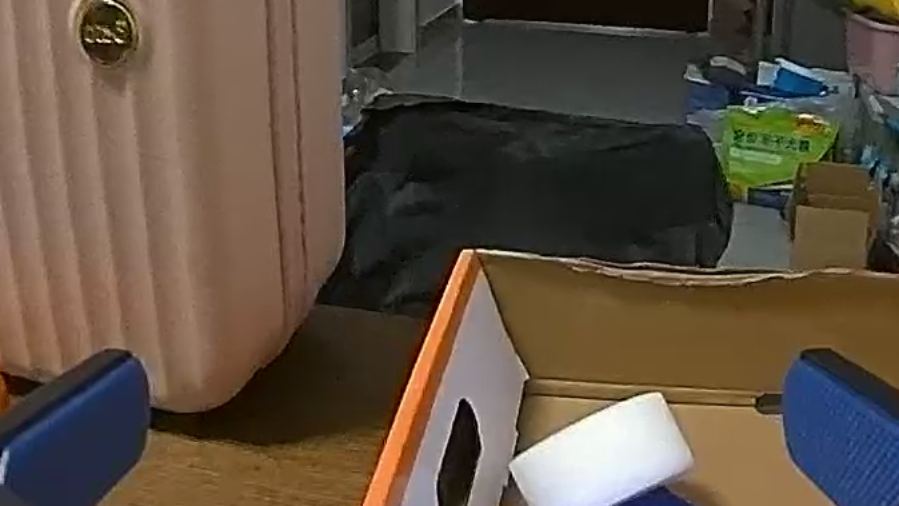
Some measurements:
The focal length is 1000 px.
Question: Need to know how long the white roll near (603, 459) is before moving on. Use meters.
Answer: About 0.058 meters

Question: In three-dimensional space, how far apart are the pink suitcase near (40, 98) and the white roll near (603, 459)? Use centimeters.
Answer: About 24.9 centimeters

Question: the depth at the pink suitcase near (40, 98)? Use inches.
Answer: About 14.4 inches

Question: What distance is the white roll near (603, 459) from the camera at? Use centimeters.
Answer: About 31.2 centimeters

